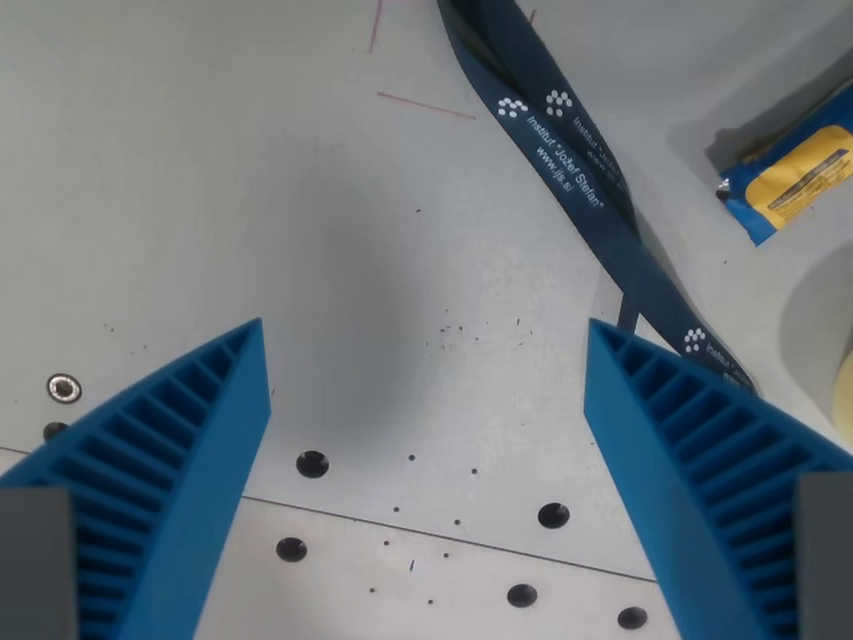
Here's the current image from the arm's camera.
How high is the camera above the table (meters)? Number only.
0.373

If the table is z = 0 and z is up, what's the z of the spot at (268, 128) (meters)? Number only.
0.000

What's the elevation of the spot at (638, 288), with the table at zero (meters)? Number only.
0.020

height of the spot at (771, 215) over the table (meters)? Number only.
0.028

